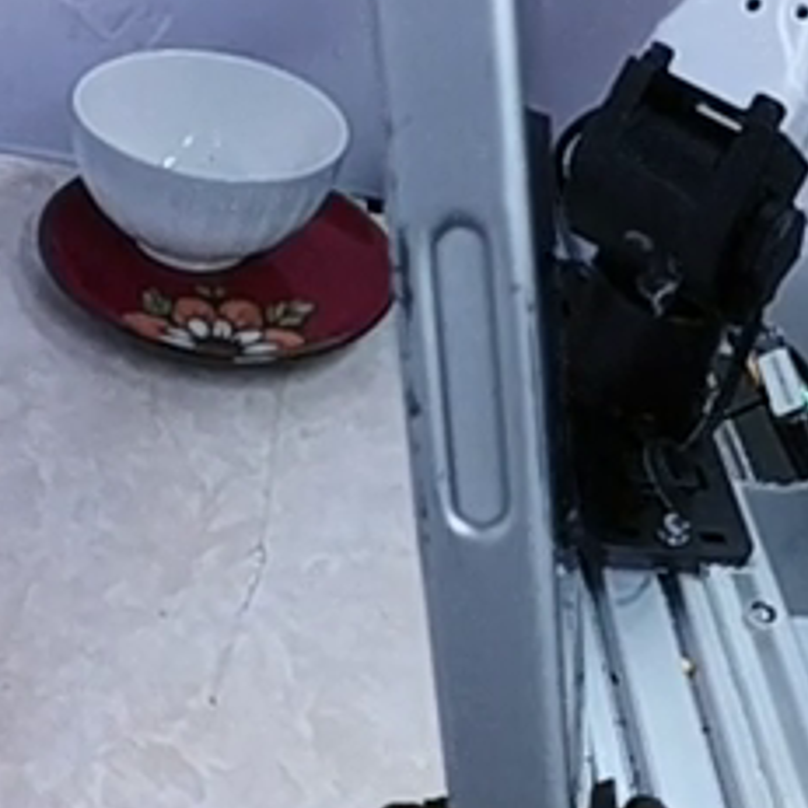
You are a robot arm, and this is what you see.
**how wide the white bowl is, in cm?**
11.1 cm

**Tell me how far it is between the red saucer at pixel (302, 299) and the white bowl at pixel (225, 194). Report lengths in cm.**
7.3 cm

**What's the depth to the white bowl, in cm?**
47.4 cm

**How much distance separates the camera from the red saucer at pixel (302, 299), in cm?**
52.9 cm

